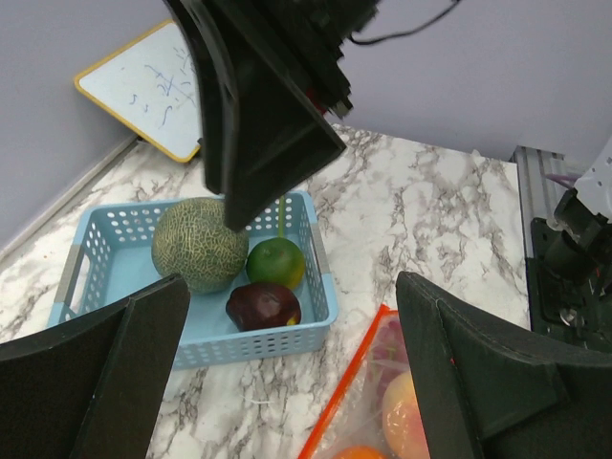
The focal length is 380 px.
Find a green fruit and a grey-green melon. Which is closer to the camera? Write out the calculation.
Green fruit: at (274, 260), depth ≈ 47.0 cm
Grey-green melon: at (194, 248), depth ≈ 41.7 cm
Depths: 41.7 < 47.0
Closer to the camera: grey-green melon
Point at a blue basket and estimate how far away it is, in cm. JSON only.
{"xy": [109, 267], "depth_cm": 51.0}
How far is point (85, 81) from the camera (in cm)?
59.6
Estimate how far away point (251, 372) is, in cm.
43.7
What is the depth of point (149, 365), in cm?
11.1
